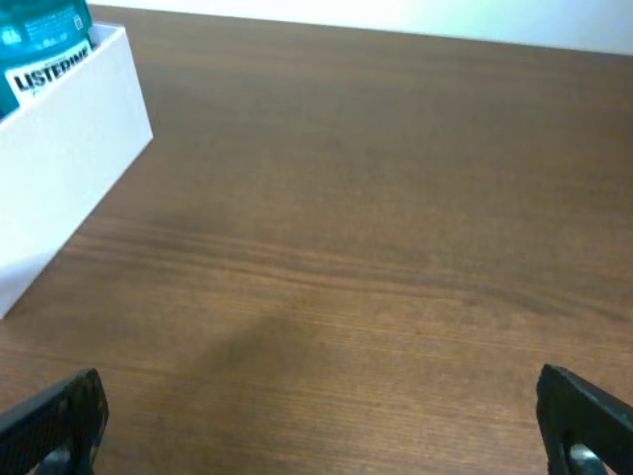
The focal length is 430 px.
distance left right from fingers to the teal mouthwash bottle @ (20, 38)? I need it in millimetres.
Left: 168 mm.
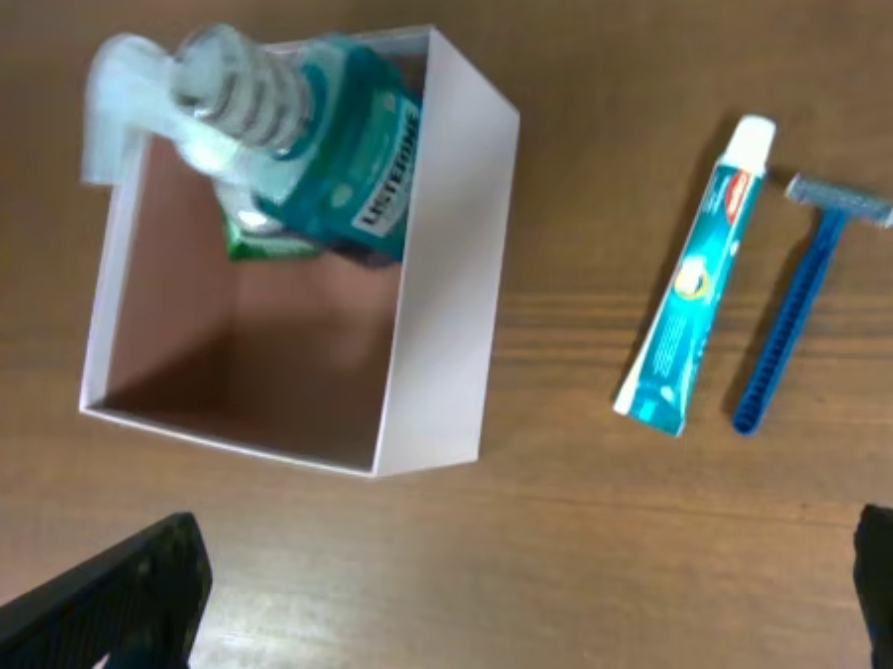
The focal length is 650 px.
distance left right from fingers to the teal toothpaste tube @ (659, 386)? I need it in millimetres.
Right: 66 mm.
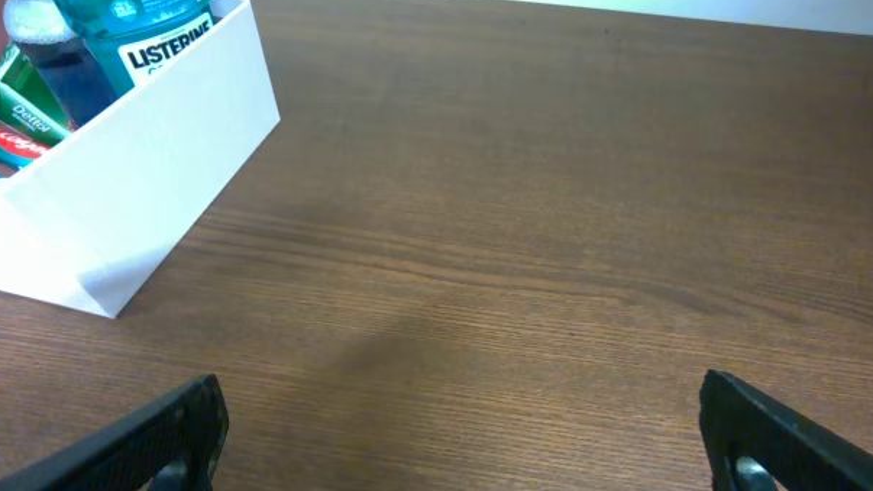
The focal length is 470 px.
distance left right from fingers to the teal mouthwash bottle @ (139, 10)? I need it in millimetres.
Left: 165 mm.
